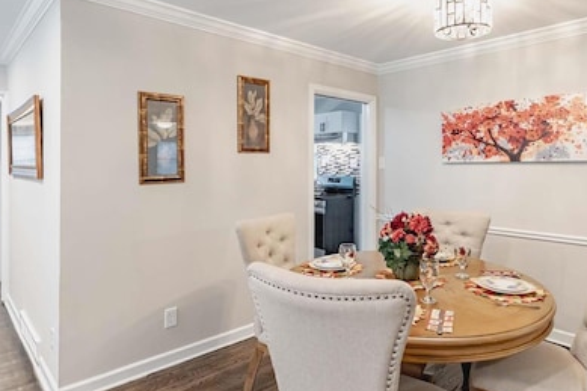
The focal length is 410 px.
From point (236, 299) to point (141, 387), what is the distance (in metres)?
0.85

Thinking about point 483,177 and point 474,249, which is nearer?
point 474,249

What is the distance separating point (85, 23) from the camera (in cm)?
252

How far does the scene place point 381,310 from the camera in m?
1.11

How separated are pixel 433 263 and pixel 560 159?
1.73 meters

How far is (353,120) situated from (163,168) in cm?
397

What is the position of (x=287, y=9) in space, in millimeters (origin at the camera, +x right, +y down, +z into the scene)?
(-31, -1288, 2789)

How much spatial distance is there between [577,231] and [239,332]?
2.70m

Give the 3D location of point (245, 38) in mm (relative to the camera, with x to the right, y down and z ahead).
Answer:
(-366, -1249, 3246)

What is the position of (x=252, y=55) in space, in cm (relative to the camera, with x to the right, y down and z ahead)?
(-31, -114, 332)

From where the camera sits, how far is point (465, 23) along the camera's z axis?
1947 millimetres

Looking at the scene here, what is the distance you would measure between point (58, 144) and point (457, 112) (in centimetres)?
306

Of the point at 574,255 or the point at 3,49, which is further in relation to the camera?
the point at 3,49

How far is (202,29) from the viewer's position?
302 centimetres

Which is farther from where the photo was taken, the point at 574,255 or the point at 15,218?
the point at 15,218

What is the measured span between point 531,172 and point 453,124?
81 centimetres

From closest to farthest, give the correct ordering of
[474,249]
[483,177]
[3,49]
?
[474,249] < [483,177] < [3,49]

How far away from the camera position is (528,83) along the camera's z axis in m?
3.10

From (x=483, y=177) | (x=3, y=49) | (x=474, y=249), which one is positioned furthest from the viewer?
(x=3, y=49)

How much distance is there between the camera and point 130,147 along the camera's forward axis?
2.75 m

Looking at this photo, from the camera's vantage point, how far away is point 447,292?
1.97 meters

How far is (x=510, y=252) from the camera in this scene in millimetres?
3306

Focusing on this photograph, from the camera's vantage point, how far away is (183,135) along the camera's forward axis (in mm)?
2964
